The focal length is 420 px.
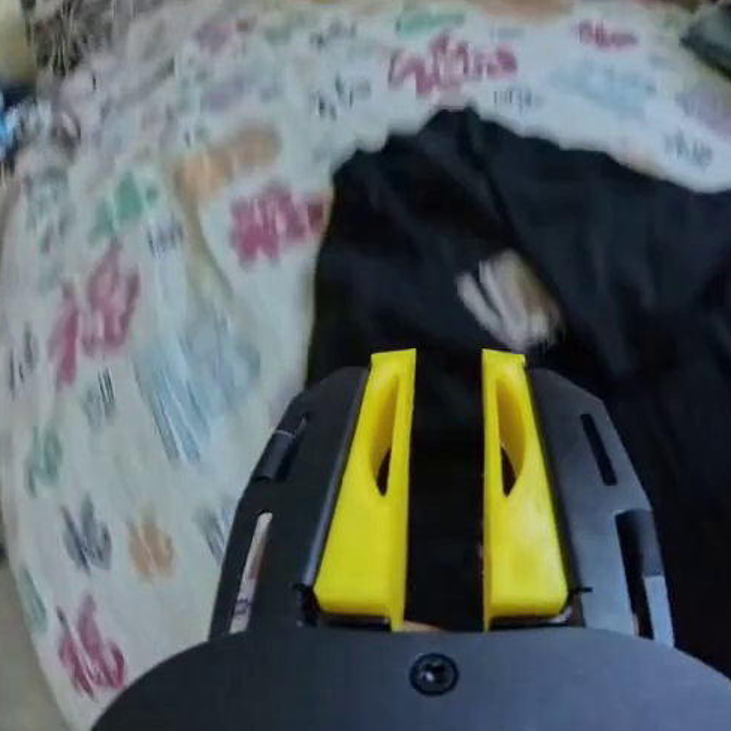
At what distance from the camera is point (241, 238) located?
1.929 ft

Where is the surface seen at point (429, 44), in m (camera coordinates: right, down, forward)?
(0.107, -0.667, 0.714)

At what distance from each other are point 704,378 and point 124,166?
3.631 feet

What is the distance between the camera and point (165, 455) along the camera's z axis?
48.5cm

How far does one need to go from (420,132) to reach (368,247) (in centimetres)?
20.8

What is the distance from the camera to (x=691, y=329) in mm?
351

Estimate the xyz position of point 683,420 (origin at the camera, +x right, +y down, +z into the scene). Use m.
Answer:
(0.305, 0.058, 0.329)

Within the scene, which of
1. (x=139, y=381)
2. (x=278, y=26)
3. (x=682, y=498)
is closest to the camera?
(x=682, y=498)

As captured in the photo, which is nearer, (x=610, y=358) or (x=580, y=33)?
(x=610, y=358)

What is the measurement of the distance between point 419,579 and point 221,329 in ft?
1.23

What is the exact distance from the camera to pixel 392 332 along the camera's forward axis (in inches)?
17.65

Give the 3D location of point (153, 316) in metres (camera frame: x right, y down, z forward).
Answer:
(-0.312, -0.068, 0.579)

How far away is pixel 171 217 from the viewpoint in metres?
0.67

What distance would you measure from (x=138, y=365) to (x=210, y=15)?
1.30 meters

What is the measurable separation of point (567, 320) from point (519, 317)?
0.05 m

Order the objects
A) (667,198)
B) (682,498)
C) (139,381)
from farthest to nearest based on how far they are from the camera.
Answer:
(139,381), (667,198), (682,498)

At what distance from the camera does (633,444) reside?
13.35 inches

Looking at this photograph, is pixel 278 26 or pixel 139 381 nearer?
pixel 139 381

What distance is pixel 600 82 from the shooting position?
1.818ft

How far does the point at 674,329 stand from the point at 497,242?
0.23 m

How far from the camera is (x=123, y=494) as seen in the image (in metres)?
0.48

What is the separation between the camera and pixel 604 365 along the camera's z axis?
367mm
